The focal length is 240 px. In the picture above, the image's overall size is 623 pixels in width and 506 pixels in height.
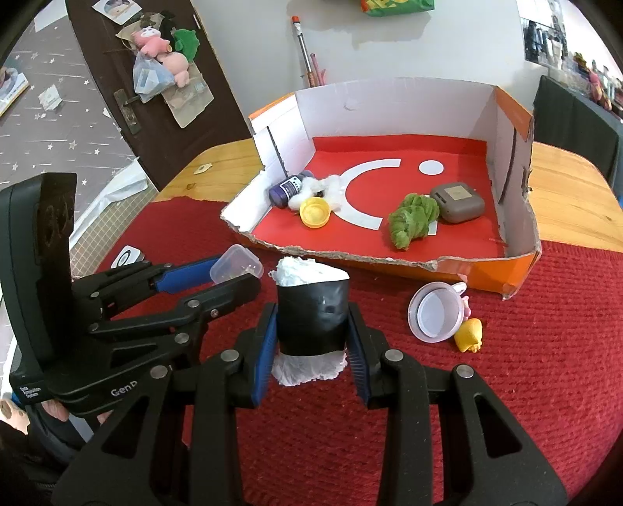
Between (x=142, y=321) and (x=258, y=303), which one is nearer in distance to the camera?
(x=142, y=321)

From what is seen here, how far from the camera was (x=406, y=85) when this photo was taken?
229 mm

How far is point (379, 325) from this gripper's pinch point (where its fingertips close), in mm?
64

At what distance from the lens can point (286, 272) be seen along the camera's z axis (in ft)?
0.338

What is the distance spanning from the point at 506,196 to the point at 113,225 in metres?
1.225

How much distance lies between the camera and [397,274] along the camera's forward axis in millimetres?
181

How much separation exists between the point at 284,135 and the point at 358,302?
0.235 meters

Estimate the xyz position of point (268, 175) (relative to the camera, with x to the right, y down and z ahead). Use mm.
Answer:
(-52, -91, 289)

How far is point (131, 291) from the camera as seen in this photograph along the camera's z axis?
131 millimetres

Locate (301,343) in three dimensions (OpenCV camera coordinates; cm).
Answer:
(-0.4, 4.1, 9.8)

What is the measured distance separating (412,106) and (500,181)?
0.142 metres

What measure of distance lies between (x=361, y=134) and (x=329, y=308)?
28.8 centimetres

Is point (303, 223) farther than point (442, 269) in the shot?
Yes

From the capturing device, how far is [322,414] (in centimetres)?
13.3

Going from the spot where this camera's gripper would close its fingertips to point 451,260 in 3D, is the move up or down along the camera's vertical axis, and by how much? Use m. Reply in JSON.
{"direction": "up", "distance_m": 0.029}

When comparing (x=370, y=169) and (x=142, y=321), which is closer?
(x=142, y=321)

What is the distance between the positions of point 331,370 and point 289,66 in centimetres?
145.9

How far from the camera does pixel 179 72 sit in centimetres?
84.5

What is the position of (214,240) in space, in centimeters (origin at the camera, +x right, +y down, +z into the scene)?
(-12.4, -1.0, 29.5)

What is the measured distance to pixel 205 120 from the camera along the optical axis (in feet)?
3.961

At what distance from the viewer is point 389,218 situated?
19.8 cm

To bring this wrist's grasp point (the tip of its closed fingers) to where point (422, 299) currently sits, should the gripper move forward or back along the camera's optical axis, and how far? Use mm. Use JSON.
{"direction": "forward", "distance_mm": 25}

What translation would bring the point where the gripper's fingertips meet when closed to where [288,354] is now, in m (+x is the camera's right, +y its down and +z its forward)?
(-0.011, 0.012, -0.028)

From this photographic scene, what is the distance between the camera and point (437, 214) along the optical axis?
0.641 feet

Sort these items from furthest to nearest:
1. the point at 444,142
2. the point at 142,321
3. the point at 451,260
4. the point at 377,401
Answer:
the point at 444,142 → the point at 451,260 → the point at 142,321 → the point at 377,401

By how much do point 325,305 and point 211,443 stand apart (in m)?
0.071

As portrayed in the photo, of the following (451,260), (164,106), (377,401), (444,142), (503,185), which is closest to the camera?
(377,401)
